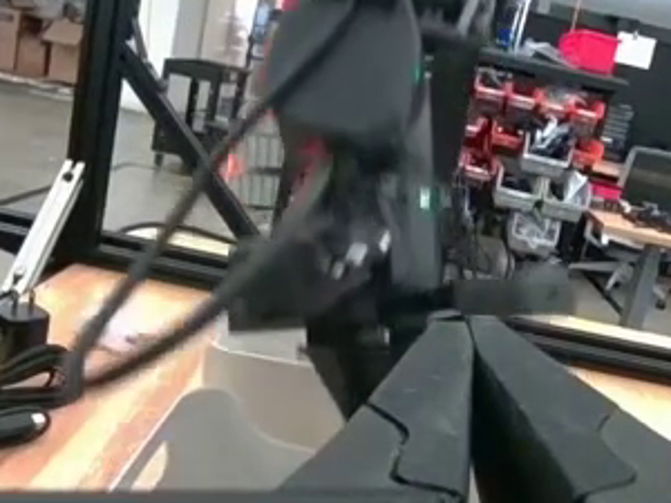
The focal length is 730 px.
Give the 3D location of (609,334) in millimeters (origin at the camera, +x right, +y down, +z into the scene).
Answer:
(328, 99, 844)

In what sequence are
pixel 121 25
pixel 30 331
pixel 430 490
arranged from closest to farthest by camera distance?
pixel 430 490 → pixel 30 331 → pixel 121 25

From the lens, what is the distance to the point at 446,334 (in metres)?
0.10

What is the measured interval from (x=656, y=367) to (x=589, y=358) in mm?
79

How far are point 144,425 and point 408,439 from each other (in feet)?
1.53

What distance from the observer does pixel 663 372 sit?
76.7 cm

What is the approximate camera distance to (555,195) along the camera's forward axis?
218.2cm

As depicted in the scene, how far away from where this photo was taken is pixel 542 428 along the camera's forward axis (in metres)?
0.07

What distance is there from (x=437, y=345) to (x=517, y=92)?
2240mm

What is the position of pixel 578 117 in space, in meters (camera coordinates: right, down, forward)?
(0.738, -0.407, 2.126)

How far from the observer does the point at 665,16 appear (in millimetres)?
4444

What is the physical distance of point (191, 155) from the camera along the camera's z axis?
761 millimetres

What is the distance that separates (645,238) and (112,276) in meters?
1.91

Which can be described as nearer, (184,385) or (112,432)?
(112,432)

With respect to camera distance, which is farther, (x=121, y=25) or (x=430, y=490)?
(x=121, y=25)

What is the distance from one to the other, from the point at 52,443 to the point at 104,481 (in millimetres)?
50

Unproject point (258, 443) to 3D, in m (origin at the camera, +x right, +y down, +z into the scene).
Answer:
(-0.043, 0.111, 0.427)

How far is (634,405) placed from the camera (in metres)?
0.69

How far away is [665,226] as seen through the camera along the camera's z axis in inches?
95.09

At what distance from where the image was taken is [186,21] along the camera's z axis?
484.6cm

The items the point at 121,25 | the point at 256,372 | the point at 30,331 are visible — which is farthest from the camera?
the point at 121,25

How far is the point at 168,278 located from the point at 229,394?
0.37 m

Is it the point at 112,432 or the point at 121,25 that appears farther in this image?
the point at 121,25
